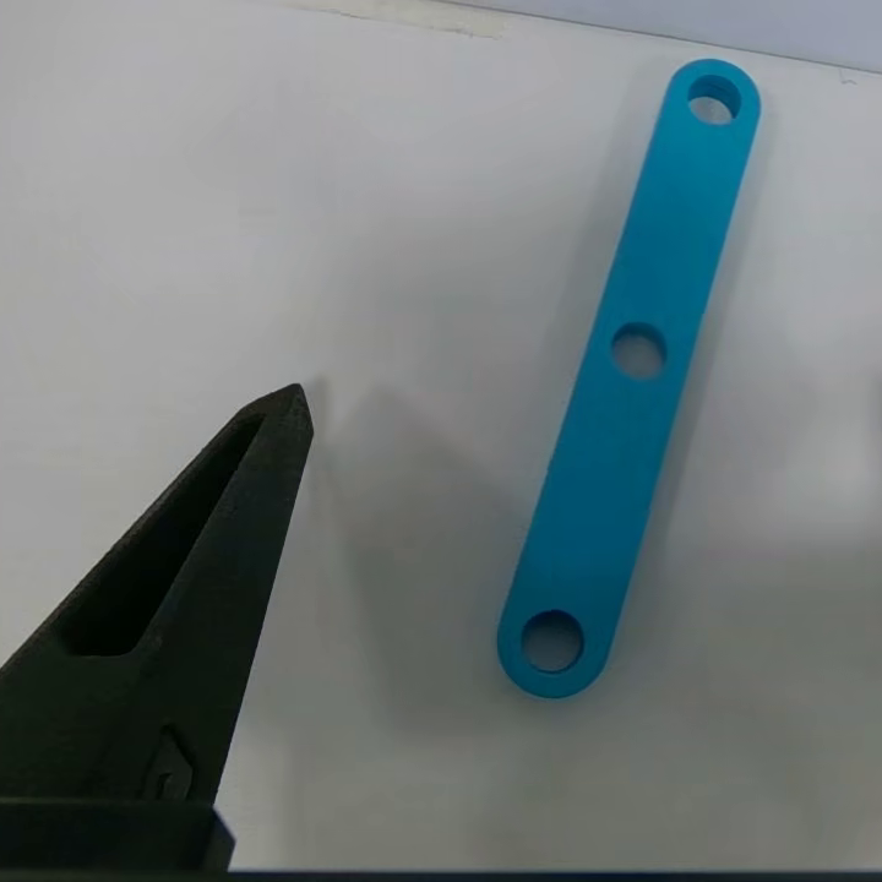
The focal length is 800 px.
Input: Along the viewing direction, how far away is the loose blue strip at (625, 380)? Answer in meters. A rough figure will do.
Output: I'd estimate 0.14 meters.
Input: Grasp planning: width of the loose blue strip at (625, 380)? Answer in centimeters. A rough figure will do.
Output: Just about 2 centimeters.
